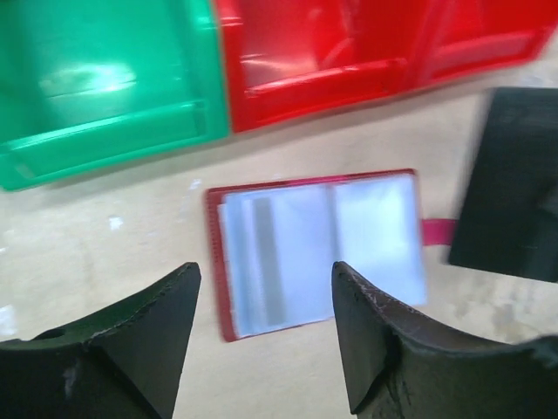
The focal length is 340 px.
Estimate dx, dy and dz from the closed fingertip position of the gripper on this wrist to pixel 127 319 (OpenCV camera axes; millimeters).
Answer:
(-30, 2, -65)

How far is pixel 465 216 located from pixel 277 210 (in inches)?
4.34

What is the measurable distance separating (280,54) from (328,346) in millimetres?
213

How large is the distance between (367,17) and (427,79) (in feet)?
0.19

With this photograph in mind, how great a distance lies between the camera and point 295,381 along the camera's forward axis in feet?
0.81

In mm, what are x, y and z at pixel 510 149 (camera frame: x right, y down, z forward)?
(96, -26, 142)

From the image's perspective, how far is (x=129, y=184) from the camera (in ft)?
0.70

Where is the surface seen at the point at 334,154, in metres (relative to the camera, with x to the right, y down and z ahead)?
(0.037, -0.043, 0.247)

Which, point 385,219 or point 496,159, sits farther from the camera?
point 385,219

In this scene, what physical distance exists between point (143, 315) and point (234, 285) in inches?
5.49

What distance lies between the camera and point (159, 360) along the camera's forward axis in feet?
0.33

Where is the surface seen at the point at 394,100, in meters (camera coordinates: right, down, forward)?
(0.085, -0.085, 0.258)

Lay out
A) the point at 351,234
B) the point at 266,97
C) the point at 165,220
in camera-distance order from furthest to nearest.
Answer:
the point at 351,234 > the point at 165,220 > the point at 266,97

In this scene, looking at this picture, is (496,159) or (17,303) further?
(17,303)

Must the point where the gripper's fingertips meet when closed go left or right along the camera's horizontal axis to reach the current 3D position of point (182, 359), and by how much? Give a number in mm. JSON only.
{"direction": "left", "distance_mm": 29}

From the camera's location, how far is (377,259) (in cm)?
24.7

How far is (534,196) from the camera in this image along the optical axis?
14.3 cm

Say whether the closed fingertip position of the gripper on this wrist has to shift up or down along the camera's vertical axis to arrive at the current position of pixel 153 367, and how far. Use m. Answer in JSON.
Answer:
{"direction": "down", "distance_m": 0.019}

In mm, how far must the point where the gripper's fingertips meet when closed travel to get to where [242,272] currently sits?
79

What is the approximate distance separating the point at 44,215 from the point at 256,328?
0.15 meters

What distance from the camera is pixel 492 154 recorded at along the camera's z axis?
145 millimetres

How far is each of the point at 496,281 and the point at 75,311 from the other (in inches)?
12.77

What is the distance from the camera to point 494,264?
161mm

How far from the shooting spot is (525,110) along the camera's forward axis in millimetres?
135

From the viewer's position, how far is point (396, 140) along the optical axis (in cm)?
26.0

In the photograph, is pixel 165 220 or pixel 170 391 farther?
pixel 165 220

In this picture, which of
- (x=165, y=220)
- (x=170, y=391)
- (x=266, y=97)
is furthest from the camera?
(x=165, y=220)
